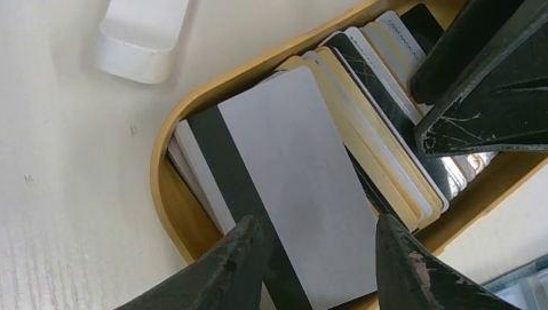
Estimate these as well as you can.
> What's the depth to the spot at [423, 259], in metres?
0.102 metres.
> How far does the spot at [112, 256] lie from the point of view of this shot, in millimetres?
203 millimetres.
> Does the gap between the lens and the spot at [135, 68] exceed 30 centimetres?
No.
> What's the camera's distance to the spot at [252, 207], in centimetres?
18.1 centimetres.
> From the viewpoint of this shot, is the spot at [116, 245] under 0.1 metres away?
No.
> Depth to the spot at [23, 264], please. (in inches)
7.7 inches.
